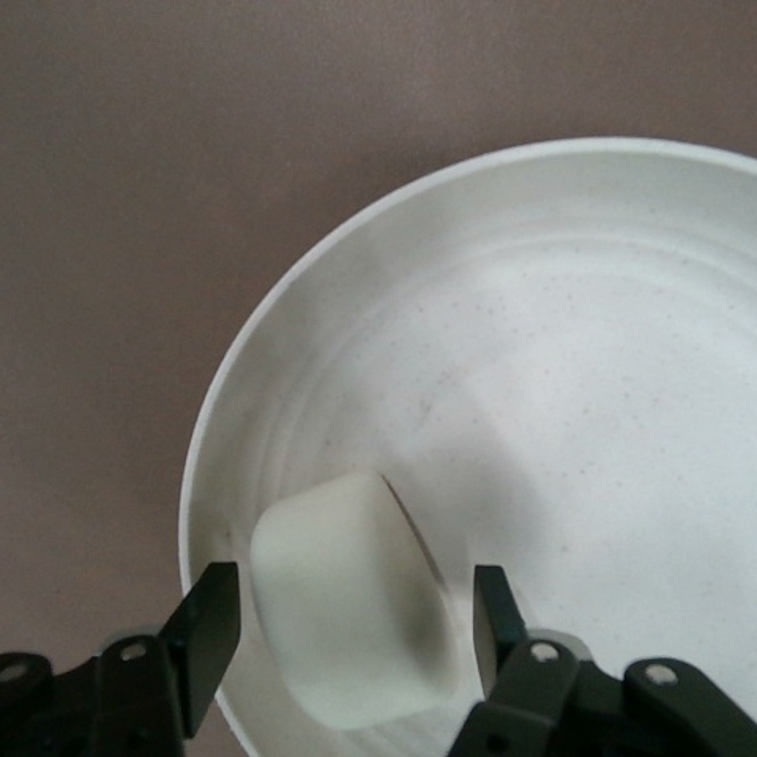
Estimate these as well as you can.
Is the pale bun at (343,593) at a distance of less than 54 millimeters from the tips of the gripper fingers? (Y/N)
Y
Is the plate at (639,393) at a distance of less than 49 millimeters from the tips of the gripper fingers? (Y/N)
N
